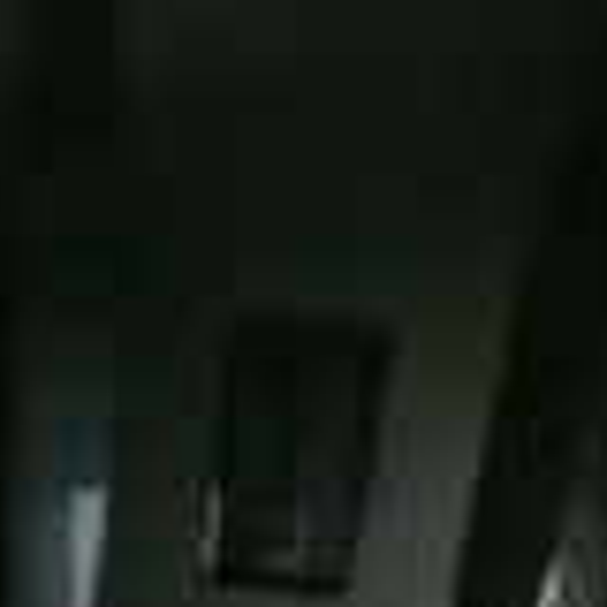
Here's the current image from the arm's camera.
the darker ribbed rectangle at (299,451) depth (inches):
3.0
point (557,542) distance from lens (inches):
2.8
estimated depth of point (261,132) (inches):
2.7
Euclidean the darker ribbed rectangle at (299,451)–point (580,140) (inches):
1.1
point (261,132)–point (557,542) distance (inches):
1.2
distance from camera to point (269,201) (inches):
2.8
